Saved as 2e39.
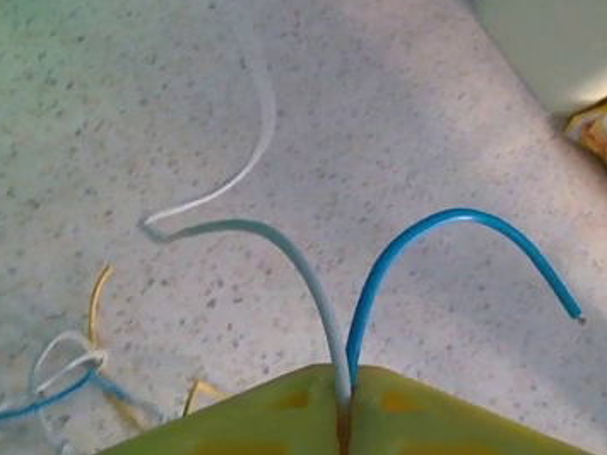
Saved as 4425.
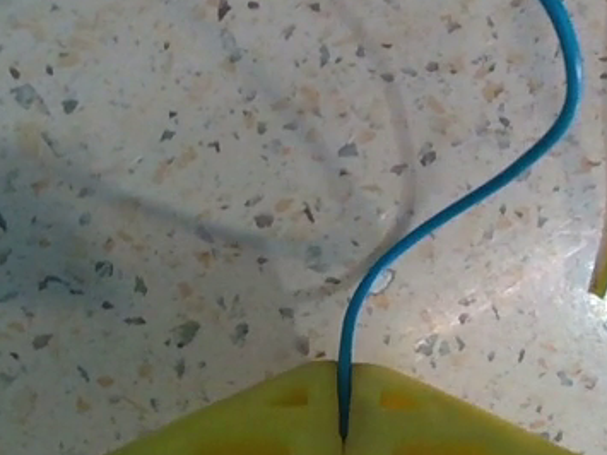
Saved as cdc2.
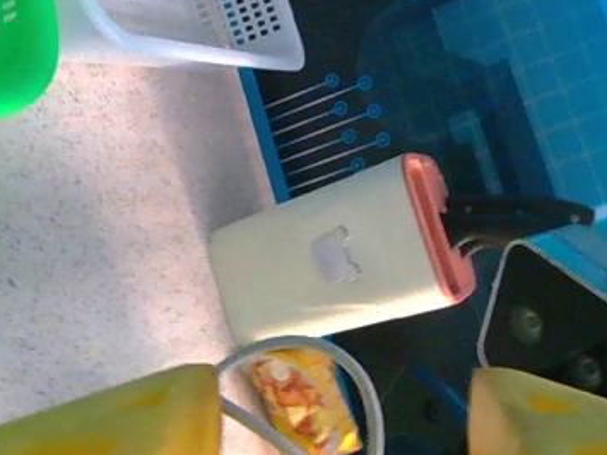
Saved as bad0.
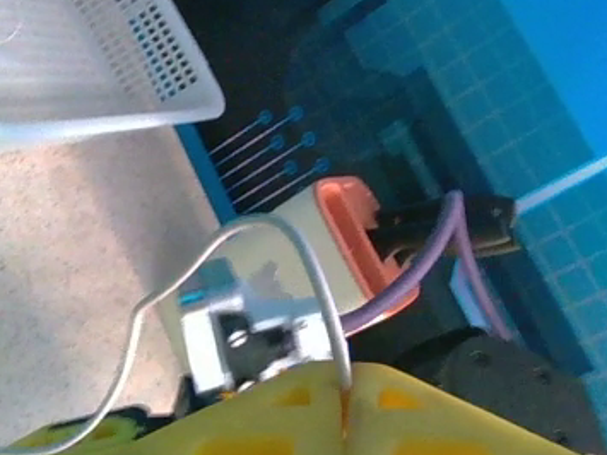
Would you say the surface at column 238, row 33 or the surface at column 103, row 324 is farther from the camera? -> the surface at column 238, row 33
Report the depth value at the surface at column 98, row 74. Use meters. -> about 0.730 m
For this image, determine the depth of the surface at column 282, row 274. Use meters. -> about 0.583 m
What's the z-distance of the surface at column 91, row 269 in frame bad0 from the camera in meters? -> about 0.603 m
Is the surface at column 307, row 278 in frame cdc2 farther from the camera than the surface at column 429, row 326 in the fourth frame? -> no
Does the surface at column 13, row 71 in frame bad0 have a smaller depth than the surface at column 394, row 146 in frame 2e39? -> no
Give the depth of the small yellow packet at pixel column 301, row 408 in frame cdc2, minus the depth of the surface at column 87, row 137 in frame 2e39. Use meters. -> 0.330 m
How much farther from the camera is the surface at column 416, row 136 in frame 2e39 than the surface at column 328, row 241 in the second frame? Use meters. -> 0.285 m
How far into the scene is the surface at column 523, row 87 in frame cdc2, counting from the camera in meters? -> about 0.716 m
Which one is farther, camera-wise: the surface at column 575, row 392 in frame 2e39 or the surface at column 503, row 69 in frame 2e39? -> the surface at column 503, row 69 in frame 2e39
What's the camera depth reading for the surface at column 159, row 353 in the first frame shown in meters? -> about 0.257 m
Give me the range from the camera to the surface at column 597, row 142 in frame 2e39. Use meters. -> about 0.455 m
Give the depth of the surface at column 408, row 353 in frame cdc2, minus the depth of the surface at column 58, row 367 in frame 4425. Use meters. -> 0.685 m
